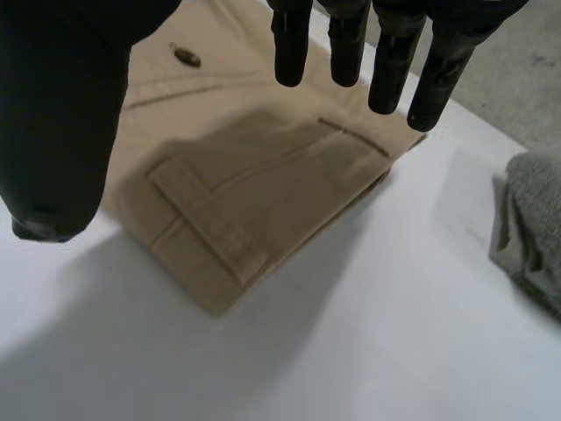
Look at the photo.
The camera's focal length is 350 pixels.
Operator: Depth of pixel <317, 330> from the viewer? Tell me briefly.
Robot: Looking through the camera, pixel <317, 330> is about 15.3cm away.
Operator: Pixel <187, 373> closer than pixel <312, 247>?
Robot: yes
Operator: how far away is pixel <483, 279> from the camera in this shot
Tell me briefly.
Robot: Measured from the camera, pixel <483, 279> is 23.5cm away.
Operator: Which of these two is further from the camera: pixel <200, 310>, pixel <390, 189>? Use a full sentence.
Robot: Comparing pixel <200, 310> with pixel <390, 189>, the object at greater depth is pixel <390, 189>.
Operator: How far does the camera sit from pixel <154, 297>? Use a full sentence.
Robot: As far as I can tell, pixel <154, 297> is 13.3cm from the camera.
